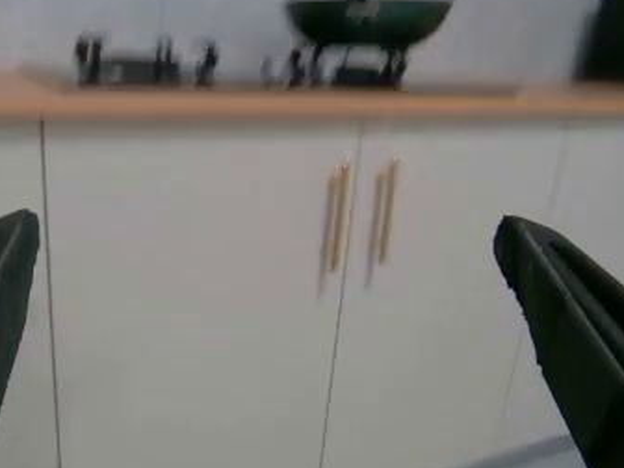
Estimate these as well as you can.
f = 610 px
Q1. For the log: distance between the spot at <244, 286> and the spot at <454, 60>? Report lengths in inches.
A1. I'd say 38.6 inches.

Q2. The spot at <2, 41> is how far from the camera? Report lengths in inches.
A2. It's about 42.4 inches away.

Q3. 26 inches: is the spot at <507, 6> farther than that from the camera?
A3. Yep

